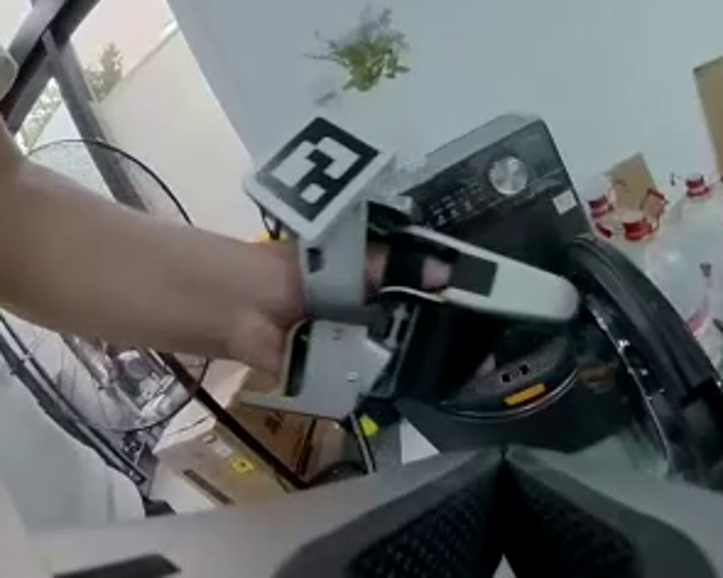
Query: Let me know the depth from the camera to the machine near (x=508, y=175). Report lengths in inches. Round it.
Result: 23 inches
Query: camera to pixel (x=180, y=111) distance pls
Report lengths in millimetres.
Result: 1761 millimetres
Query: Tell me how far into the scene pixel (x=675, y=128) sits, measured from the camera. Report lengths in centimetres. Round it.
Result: 98 centimetres
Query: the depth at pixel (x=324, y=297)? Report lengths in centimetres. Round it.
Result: 18 centimetres
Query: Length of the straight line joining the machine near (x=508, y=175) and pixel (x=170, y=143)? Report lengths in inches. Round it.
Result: 72 inches
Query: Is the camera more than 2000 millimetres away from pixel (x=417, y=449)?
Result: no
